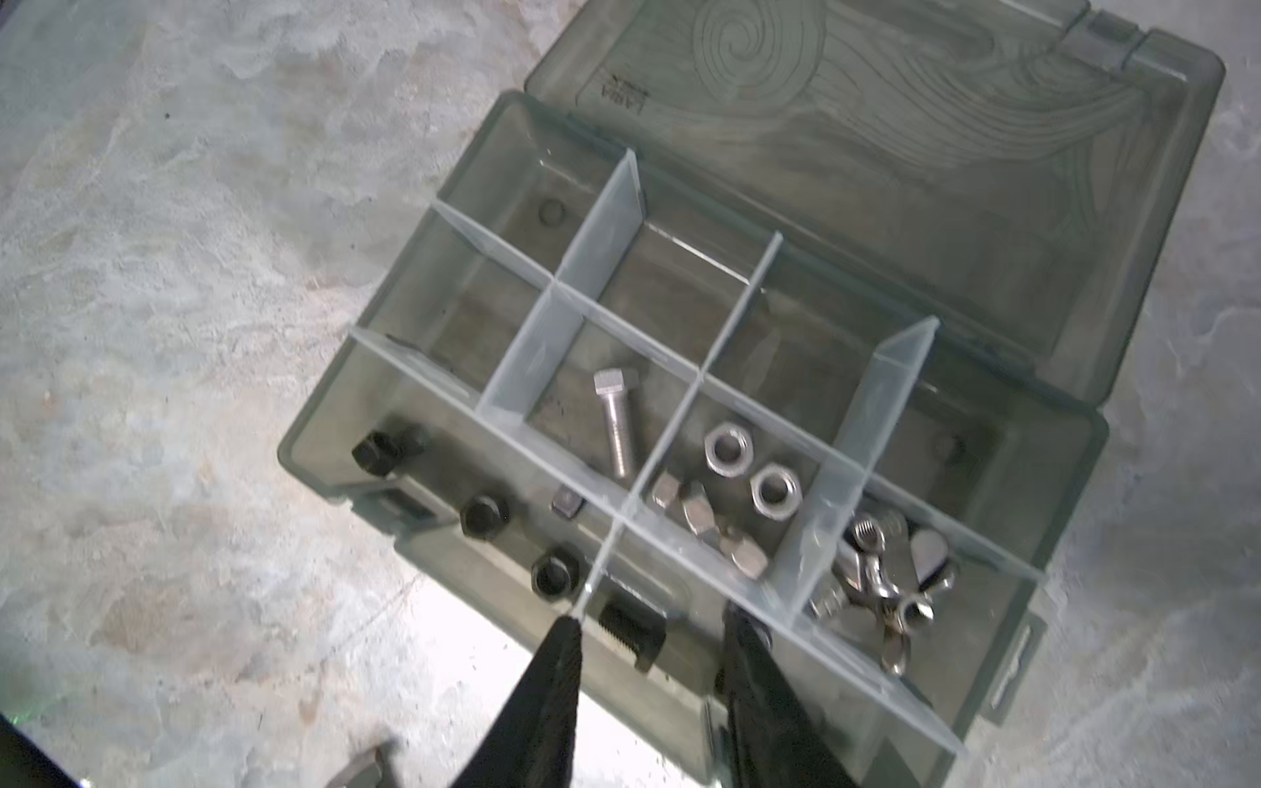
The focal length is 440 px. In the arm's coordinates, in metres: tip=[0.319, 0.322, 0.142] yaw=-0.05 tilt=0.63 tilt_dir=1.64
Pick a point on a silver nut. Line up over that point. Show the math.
Silver nut: pixel (729, 441)
Going straight down, the gripper lands at: (664, 538)
Offset right in the picture ≈ 0.034 m
Offset up in the picture ≈ 0.046 m
Picture right, in the arm's axes = (cos(yaw), sin(yaw)) = (cos(-0.05), sin(-0.05)) = (0.999, -0.050)
Picture up, in the arm's axes = (-sin(yaw), cos(yaw)) = (0.050, 0.999)
Move = offset right · picture right + offset up · picture up = 0.034 · (0.999, -0.050) + 0.046 · (0.050, 0.999) = (0.036, 0.044) m
New position = tip + move = (0.319, 0.322) + (0.036, 0.044) = (0.355, 0.366) m
Length of the move = √(0.036² + 0.044²) = 0.057 m
Lined up already (within 0.02 m)? 0.057 ≥ 0.02, so no
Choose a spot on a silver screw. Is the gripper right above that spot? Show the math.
Silver screw: pixel (615, 381)
Going straight down, the gripper lands at: (664, 538)
Offset right in the picture ≈ -0.023 m
Offset up in the picture ≈ 0.072 m
Picture right, in the arm's axes = (cos(yaw), sin(yaw)) = (cos(-0.05), sin(-0.05)) = (0.999, -0.050)
Picture up, in the arm's axes = (-sin(yaw), cos(yaw)) = (0.050, 0.999)
Move = offset right · picture right + offset up · picture up = -0.023 · (0.999, -0.050) + 0.072 · (0.050, 0.999) = (-0.019, 0.073) m
New position = tip + move = (0.319, 0.322) + (-0.019, 0.073) = (0.300, 0.395) m
Length of the move = √((-0.019)² + 0.073²) = 0.075 m
Lined up (within 0.02 m)? 0.075 ≥ 0.02, so no
